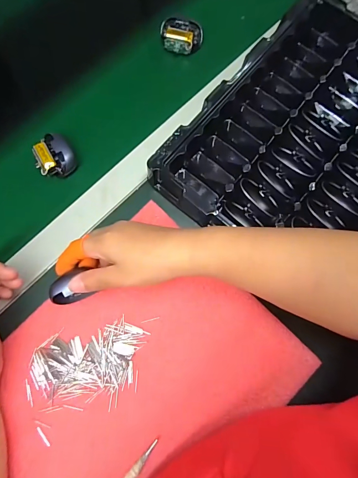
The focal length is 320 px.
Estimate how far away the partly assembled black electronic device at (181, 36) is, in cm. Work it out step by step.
Opposite edges: (160, 36), (203, 36)
Actual span ≈ 5.8 cm
Apparent span = 203 - 160 = 43 px
Distance from the camera = focal length · actual span / apparent span = 320 · 5.8 / 43 = 43.2 cm
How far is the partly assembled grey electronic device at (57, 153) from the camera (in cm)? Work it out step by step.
Opposite edges: (33, 155), (75, 155)
Actual span ≈ 5.2 cm
Apparent span = 75 - 33 = 42 px
Distance from the camera = focal length · actual span / apparent span = 320 · 5.2 / 42 = 39.6 cm
